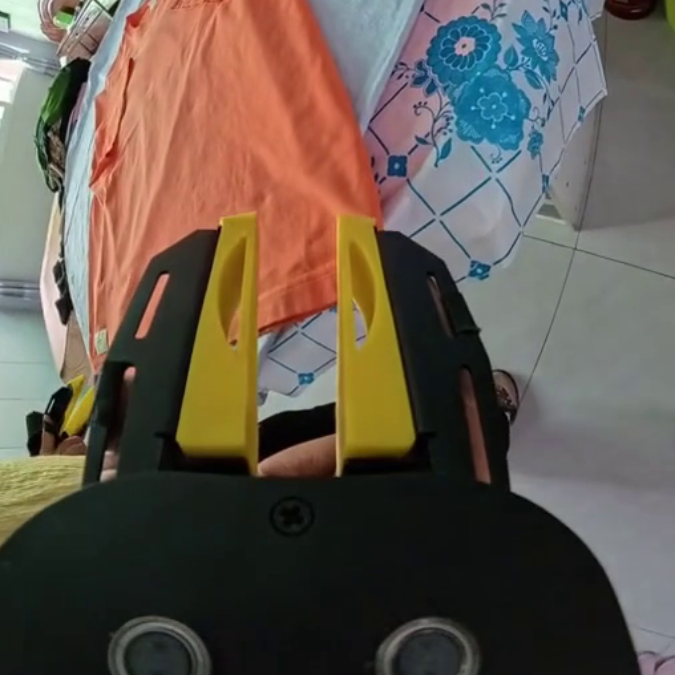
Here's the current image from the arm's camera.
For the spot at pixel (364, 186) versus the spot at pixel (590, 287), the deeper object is the spot at pixel (590, 287).
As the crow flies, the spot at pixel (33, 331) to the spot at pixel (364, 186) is 360cm.
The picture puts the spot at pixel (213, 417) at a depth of 7cm.
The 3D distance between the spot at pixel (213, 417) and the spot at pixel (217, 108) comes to 31cm.
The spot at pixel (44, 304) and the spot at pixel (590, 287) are 292cm apart.
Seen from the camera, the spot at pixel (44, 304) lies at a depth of 210cm.
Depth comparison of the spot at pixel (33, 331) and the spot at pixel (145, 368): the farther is the spot at pixel (33, 331).
